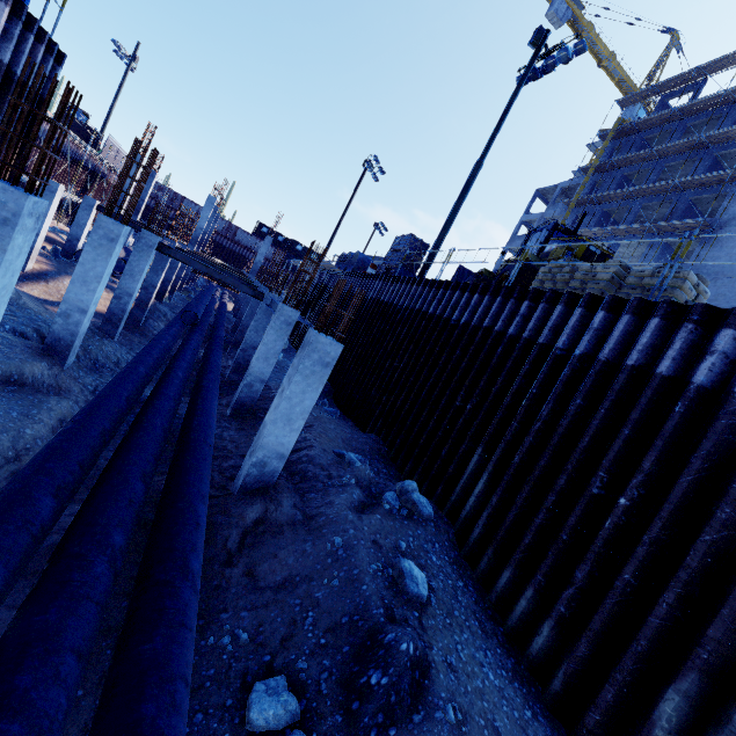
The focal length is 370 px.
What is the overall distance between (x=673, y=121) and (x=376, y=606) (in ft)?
164

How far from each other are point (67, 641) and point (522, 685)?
585cm

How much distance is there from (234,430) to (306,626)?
656cm

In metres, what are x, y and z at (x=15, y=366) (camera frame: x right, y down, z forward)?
(-8.03, -0.03, 8.44)

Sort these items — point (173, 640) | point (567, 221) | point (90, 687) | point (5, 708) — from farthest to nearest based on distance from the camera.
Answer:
point (567, 221) → point (90, 687) → point (173, 640) → point (5, 708)

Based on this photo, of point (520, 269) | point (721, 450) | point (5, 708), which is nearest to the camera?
point (5, 708)

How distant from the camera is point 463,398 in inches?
377

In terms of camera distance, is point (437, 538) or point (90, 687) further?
point (437, 538)

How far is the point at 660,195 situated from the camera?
33688 mm

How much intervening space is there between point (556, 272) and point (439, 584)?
27.0 ft

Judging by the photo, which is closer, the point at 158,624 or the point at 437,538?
the point at 158,624

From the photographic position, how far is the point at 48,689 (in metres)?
2.64

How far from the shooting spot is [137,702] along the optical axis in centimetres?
281

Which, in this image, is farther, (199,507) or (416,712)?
(199,507)

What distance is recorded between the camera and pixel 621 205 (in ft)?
122

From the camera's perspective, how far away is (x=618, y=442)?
595 centimetres

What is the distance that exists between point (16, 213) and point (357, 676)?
7525 mm

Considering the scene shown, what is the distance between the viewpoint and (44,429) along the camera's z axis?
7.48 meters

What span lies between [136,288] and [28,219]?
995cm

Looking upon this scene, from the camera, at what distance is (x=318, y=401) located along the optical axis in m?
15.9

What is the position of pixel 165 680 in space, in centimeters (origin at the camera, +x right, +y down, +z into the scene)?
(-166, 255, 302)

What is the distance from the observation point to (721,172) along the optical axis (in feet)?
93.2

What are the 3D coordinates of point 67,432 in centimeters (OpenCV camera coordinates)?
(-438, 95, 541)
